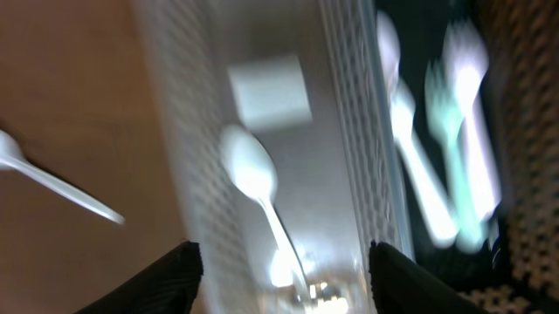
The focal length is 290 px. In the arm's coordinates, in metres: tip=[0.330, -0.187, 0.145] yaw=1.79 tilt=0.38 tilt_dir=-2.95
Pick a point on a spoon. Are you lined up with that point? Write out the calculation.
Spoon: at (12, 160)
Where the gripper would land: (278, 182)
Offset right in the picture ~ -0.236 m
Offset up in the picture ~ 0.019 m
Picture right, in the arm's axes = (cos(yaw), sin(yaw)) = (cos(1.79), sin(1.79)) = (-0.217, 0.976)
Picture up, in the arm's axes = (-sin(yaw), cos(yaw)) = (-0.976, -0.217)
Move = offset right * picture right + offset up * picture up = -0.236 * (-0.217, 0.976) + 0.019 * (-0.976, -0.217) = (0.033, -0.234) m
New position = tip + move = (0.330, -0.187) + (0.033, -0.234) = (0.363, -0.421) m
Length of the move = sqrt(0.033**2 + (-0.234)**2) = 0.236 m
Lined up (within 0.02 m)? 0.236 >= 0.02, so no
